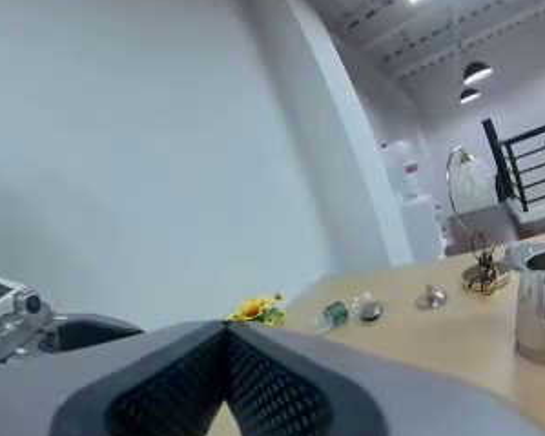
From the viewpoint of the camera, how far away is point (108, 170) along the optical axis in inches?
27.06

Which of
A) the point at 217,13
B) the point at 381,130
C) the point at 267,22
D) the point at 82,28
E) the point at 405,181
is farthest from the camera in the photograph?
the point at 381,130

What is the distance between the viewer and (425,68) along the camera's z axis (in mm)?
5224

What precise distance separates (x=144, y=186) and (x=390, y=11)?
3.672 m

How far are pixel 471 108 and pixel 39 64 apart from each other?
22.351 feet

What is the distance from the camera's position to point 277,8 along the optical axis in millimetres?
1473

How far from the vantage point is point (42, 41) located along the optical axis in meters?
0.555

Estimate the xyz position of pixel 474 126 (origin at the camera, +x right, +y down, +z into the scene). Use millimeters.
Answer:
(4264, -1772, 5005)

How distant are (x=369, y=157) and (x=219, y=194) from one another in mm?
1054

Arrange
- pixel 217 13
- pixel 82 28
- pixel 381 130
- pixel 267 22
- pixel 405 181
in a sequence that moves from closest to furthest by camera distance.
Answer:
pixel 82 28, pixel 217 13, pixel 267 22, pixel 405 181, pixel 381 130

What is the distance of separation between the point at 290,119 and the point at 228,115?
1.679ft

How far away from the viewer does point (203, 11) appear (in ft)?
3.822

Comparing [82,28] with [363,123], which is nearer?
[82,28]

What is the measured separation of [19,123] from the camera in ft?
1.645

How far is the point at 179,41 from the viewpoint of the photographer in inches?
39.19

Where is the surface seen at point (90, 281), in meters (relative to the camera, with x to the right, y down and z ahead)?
(-0.452, 0.171, 0.598)

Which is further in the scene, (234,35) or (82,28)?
(234,35)

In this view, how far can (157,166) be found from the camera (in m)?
0.818

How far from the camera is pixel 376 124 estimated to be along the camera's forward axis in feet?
10.245

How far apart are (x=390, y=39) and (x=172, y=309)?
4800 mm

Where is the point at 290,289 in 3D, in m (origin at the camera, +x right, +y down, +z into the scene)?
(0.082, 0.308, 1.191)

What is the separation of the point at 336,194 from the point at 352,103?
2.123ft

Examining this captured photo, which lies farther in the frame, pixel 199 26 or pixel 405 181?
pixel 405 181
